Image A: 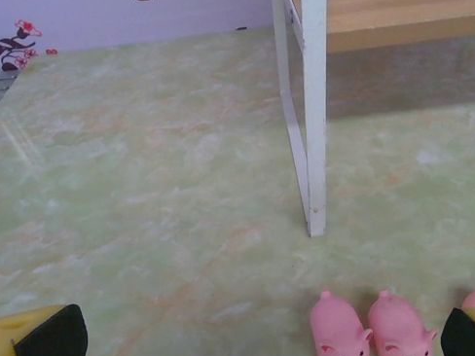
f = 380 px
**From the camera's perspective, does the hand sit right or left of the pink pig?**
left

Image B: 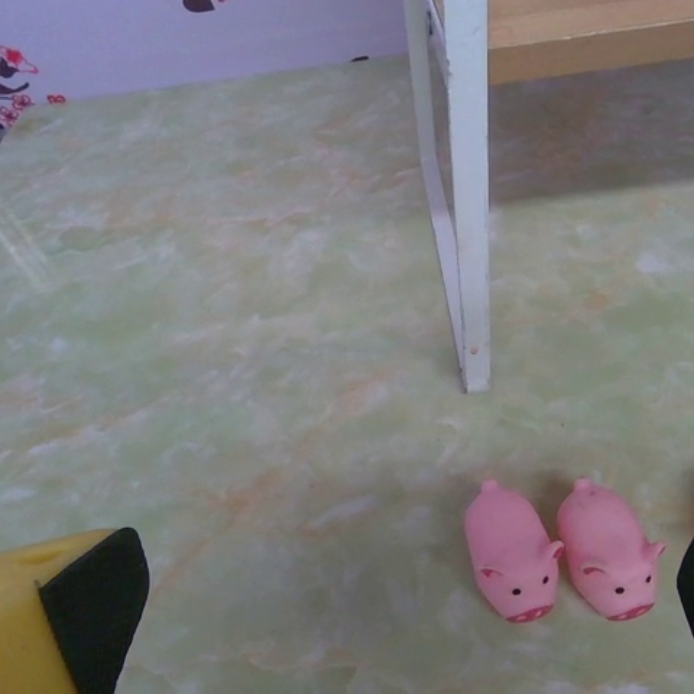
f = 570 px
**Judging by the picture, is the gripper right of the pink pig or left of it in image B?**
left

